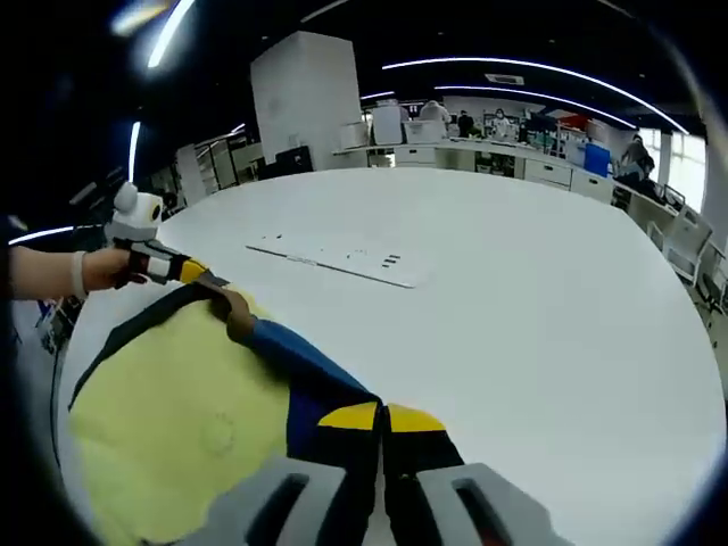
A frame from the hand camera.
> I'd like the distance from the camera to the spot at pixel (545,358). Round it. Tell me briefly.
5 inches, roughly.
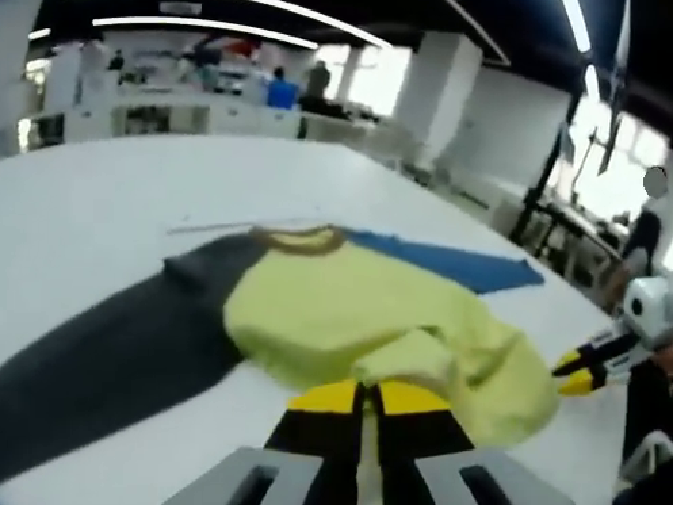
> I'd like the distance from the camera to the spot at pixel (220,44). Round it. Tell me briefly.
180 inches, roughly.
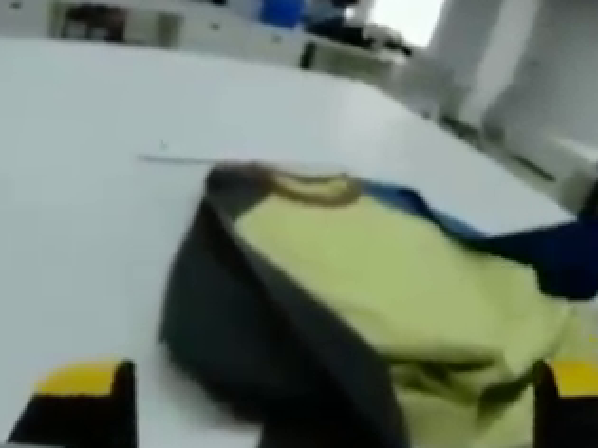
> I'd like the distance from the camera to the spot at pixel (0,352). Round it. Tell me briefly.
7 inches, roughly.
